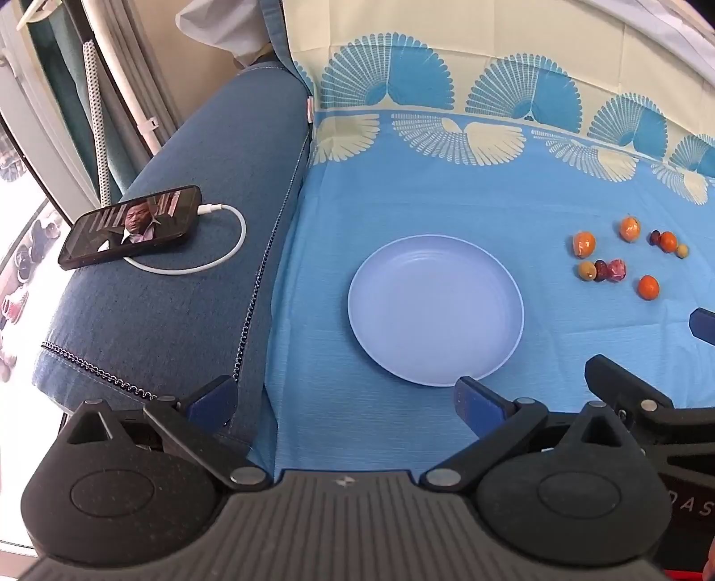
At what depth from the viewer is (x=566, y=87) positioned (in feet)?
1.56

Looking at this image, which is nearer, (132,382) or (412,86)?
(132,382)

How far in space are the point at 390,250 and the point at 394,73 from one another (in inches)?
15.57

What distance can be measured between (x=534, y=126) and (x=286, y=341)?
2.148ft

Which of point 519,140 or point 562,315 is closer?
point 562,315

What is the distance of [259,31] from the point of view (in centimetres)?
50.6

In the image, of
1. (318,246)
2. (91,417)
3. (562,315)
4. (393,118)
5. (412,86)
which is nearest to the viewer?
(91,417)

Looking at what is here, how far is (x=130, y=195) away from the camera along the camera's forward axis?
0.31 meters

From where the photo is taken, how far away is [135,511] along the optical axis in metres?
0.04

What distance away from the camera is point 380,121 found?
59.8 centimetres

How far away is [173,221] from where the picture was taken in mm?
264

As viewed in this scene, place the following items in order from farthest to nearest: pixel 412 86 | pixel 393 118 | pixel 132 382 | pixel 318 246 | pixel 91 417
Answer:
1. pixel 393 118
2. pixel 412 86
3. pixel 318 246
4. pixel 132 382
5. pixel 91 417

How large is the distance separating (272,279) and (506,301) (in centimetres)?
28.4

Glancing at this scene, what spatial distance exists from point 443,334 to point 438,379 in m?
0.05

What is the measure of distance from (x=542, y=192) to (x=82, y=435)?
617mm

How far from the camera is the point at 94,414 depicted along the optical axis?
75 millimetres

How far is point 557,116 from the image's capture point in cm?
52.9

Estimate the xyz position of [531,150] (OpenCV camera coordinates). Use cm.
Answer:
(36.1, -29.1, 53.6)

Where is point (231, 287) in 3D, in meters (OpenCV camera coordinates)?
(-0.116, -0.011, 0.319)

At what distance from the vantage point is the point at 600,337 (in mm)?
323

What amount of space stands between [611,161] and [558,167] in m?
0.17

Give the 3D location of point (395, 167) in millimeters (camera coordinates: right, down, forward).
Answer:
(83, -228, 543)
